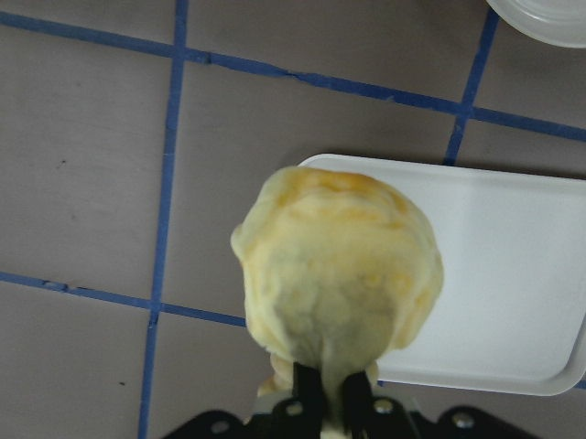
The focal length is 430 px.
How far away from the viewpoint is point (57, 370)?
1.473 ft

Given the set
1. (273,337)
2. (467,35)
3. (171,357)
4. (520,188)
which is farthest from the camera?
(171,357)

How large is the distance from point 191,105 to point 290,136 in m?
0.086

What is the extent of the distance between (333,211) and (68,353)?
41.3 centimetres

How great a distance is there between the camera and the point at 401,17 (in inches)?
12.80

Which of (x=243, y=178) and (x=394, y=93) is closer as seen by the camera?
(x=394, y=93)

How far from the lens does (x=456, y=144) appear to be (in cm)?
35.5

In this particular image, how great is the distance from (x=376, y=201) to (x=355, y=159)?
219 millimetres

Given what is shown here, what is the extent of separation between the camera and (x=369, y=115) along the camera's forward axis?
0.350 metres

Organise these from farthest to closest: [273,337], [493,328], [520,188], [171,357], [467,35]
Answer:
[171,357], [493,328], [520,188], [467,35], [273,337]

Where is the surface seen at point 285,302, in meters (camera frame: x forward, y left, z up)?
(0.143, 0.003, -0.028)

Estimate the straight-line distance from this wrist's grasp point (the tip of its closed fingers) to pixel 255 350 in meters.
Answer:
0.284

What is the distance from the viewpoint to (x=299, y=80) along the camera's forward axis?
0.343 meters

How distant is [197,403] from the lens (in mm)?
454

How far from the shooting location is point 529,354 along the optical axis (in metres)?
0.413

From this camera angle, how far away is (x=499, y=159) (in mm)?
357

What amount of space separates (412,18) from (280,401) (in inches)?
12.01

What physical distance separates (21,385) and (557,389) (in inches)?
21.97

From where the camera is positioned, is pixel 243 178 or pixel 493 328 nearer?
pixel 243 178

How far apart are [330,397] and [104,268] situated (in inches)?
13.15

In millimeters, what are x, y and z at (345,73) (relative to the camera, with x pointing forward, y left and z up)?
(340, -40, 117)

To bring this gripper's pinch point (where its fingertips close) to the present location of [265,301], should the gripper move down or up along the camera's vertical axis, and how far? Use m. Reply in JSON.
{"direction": "up", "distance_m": 0.030}

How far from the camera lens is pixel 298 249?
0.471 feet

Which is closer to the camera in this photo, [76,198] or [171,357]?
[76,198]

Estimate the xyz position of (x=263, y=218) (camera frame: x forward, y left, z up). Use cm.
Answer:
(15.1, 1.1, 0.0)

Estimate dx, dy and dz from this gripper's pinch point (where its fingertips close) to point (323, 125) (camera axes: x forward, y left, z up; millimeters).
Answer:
(194, -12, 136)

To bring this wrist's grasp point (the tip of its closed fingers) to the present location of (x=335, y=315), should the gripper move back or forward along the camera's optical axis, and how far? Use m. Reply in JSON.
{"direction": "back", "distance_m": 0.021}
